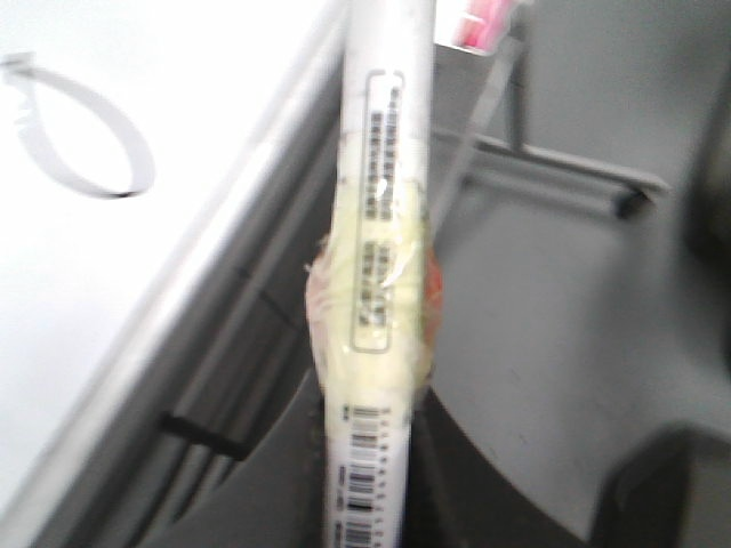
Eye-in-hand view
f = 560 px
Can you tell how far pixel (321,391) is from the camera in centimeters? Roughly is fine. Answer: 10
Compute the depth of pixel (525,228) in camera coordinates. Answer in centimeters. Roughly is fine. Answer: 116
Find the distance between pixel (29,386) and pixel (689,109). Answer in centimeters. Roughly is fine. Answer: 133
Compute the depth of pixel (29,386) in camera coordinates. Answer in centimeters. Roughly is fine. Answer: 27
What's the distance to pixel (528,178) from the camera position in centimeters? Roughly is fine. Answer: 121
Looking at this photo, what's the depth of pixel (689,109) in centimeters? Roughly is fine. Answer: 122
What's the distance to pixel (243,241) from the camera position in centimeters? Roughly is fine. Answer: 35
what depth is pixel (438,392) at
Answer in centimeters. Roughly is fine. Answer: 104
